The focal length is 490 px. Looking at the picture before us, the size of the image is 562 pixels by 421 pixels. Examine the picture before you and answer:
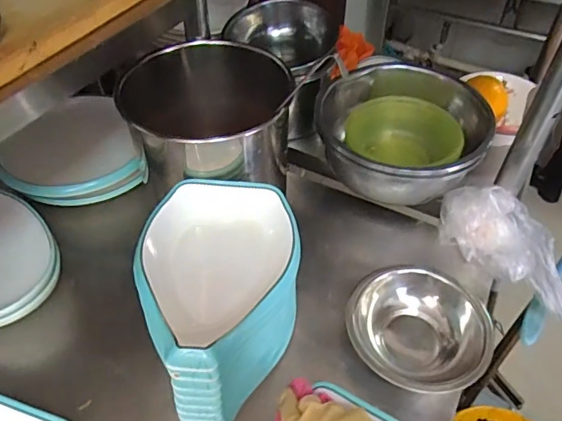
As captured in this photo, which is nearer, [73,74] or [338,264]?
[73,74]

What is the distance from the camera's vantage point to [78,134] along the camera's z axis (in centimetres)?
81.9

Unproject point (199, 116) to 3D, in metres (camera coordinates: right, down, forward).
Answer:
(-0.115, -0.133, 0.695)

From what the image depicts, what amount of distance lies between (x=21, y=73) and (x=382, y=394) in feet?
1.767

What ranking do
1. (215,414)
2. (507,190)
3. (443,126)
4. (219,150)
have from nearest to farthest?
1. (215,414)
2. (219,150)
3. (507,190)
4. (443,126)

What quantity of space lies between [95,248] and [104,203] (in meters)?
0.070

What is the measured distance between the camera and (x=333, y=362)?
2.044 ft

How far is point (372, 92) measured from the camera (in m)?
0.820

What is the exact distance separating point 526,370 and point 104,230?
1.611 meters

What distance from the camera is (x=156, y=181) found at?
2.215 feet

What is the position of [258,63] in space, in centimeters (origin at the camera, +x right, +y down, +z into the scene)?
(-3.0, -20.1, 67.2)

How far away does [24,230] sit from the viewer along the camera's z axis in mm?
692

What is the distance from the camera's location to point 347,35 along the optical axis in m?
1.020

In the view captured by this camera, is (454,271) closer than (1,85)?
No

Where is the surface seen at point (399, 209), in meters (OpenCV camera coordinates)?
(0.190, -0.002, 0.782)

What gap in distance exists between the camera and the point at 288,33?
861 millimetres

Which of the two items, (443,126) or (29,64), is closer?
(29,64)

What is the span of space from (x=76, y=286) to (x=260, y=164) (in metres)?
0.325

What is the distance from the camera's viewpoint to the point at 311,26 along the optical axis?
833mm

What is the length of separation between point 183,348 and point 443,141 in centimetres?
55.0

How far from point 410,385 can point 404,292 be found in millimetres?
112

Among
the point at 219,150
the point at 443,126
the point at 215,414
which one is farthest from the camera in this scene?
the point at 443,126

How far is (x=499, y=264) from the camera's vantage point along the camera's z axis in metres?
0.704
